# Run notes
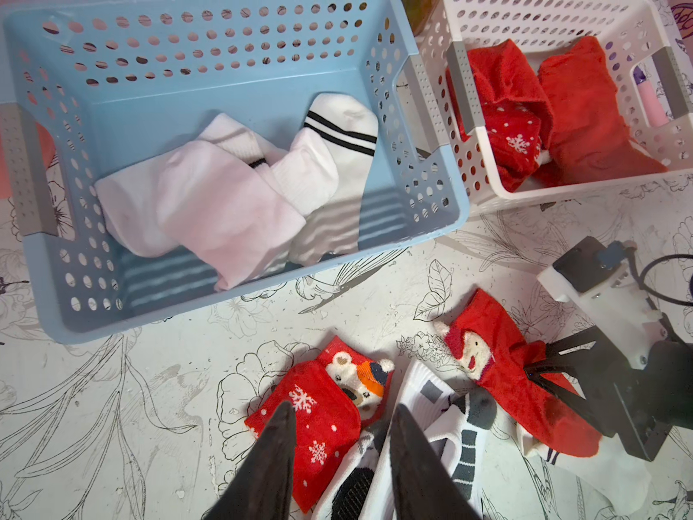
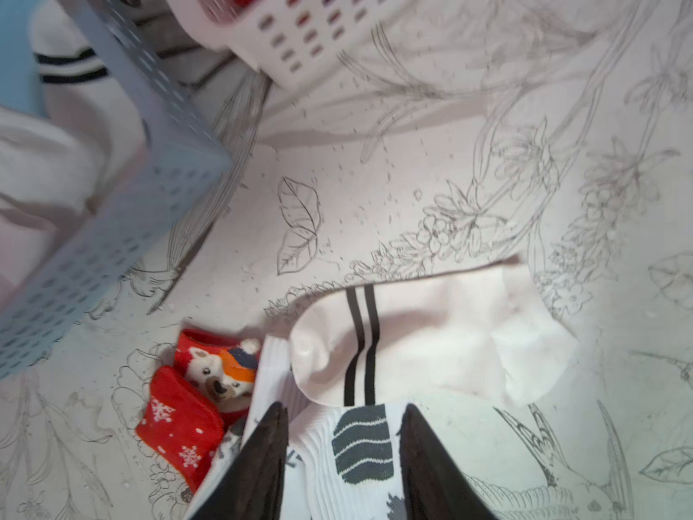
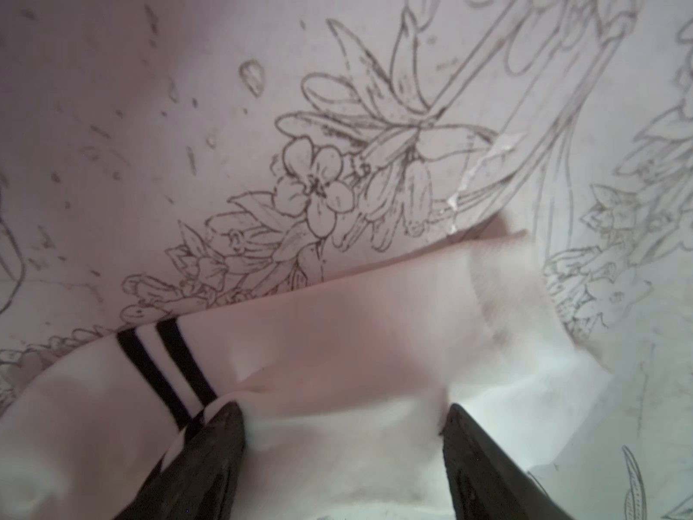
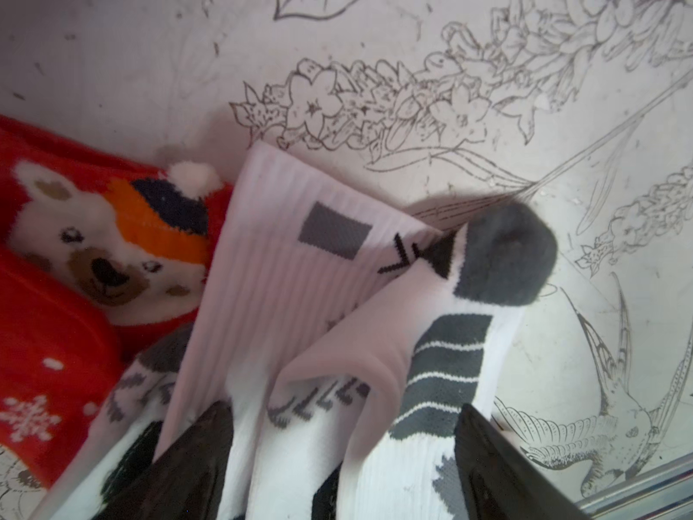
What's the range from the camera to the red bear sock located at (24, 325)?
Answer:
Its depth is about 86 millimetres.
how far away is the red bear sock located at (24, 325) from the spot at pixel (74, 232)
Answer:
I get 29 millimetres.
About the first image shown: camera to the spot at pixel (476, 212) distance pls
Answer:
It's roughly 324 millimetres from the lens.
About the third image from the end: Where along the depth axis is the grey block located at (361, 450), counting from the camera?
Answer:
Around 202 millimetres.
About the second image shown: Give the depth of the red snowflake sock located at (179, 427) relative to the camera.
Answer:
Maybe 220 millimetres.
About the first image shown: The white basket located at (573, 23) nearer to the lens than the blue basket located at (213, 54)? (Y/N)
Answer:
N
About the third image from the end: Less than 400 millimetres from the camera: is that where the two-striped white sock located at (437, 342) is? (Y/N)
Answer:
Y
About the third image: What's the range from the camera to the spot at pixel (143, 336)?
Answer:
87 millimetres or so.
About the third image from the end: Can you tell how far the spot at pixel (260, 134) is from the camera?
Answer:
Close to 201 millimetres.
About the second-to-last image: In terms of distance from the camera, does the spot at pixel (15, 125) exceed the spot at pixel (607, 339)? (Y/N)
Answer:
N
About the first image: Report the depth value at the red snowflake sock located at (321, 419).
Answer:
Depth: 244 millimetres.
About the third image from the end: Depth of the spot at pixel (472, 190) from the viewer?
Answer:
It's 189 millimetres away.
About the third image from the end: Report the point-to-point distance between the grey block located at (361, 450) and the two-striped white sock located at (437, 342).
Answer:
Somewhere around 87 millimetres.
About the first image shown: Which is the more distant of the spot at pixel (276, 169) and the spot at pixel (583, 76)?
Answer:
Probably the spot at pixel (583, 76).
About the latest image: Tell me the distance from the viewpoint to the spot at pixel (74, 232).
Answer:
Around 94 millimetres.
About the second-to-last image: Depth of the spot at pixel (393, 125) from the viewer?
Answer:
69 millimetres, roughly.
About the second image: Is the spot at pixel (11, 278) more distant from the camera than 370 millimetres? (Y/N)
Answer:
N
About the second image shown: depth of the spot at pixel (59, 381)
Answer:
Close to 262 millimetres.
